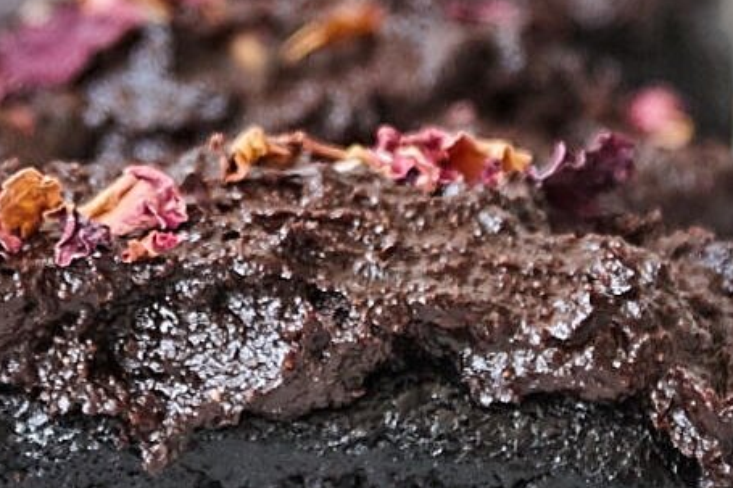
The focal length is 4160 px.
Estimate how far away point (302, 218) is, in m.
0.38
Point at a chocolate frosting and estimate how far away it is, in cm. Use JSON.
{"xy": [218, 311], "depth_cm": 37.6}
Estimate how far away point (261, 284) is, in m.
0.38
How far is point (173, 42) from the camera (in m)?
0.44
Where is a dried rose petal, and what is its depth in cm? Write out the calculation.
Pixel: (443, 157)
Edges: (348, 150), (530, 163)
Apparent span = √((530 - 348)² + (163 - 150)²) = 182 px
Real span ≈ 1.7 cm
Depth = focal length · real span / apparent span = 4160 · 1.7 / 182 = 38.9 cm
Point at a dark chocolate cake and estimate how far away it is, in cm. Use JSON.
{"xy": [227, 446], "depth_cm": 37.6}
